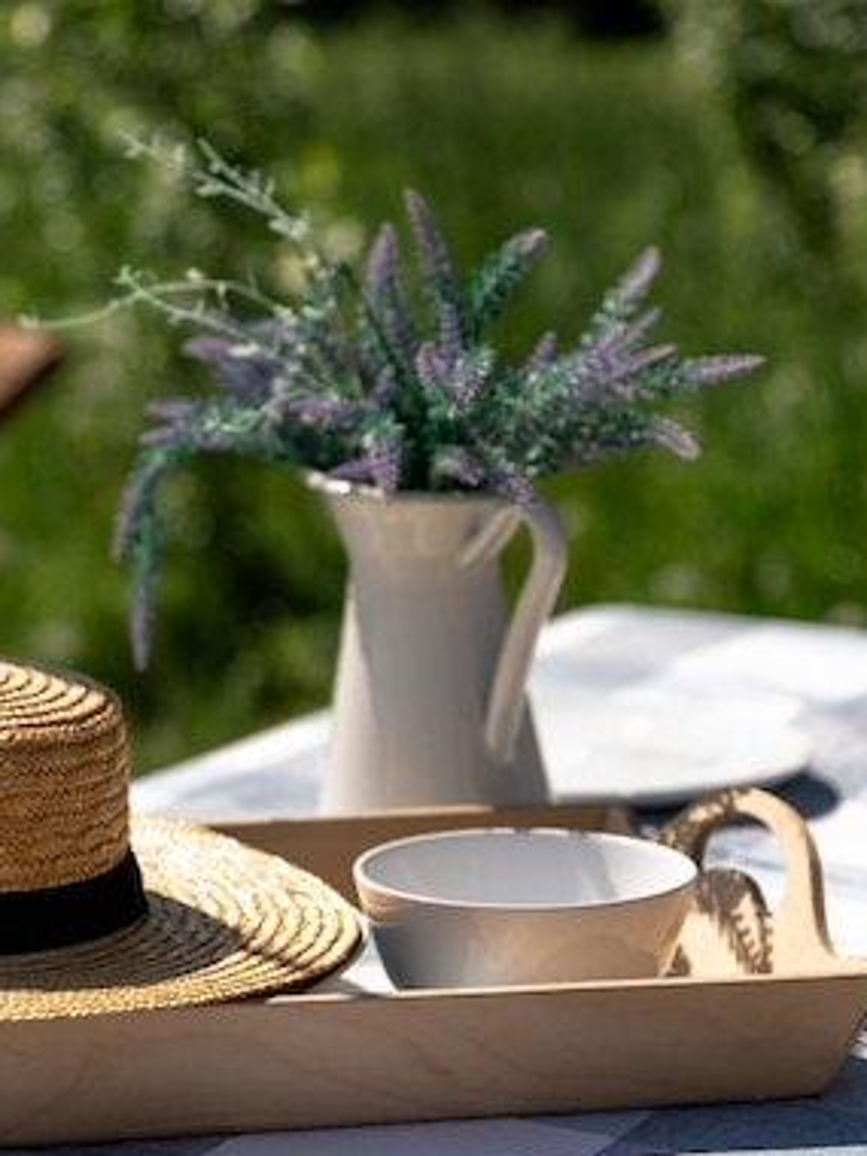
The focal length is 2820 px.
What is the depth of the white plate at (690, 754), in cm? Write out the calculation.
Endpoints: (541, 747), (813, 747)
True size ~ 24.9 cm
Size in the image = 813 - 541 = 272 px
Depth = focal length * true size / size in the image = 2820 * 24.9 / 272 = 258.2 cm
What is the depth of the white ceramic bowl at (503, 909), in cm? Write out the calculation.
Endpoints: (358, 905), (691, 905)
True size ~ 21.9 cm
Size in the image = 691 - 358 = 333 px
Depth = focal length * true size / size in the image = 2820 * 21.9 / 333 = 185.5 cm
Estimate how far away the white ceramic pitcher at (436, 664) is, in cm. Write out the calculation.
Endpoints: (436, 493), (436, 808)
True size ~ 25.2 cm
Size in the image = 808 - 493 = 315 px
Depth = focal length * true size / size in the image = 2820 * 25.2 / 315 = 225.6 cm
